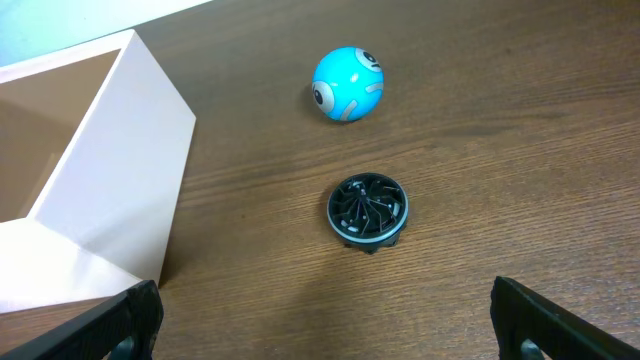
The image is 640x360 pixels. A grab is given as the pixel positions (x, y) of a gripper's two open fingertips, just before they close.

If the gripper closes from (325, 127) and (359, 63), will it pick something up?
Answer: Yes

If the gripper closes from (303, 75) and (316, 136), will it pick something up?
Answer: No

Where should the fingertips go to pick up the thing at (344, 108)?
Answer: [[304, 97], [396, 80]]

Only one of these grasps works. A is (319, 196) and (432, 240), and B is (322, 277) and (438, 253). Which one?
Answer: A

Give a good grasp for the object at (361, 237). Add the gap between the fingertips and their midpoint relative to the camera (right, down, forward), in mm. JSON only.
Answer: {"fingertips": [[317, 228], [422, 206]], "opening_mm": 74, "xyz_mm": [36, 27, 226]}

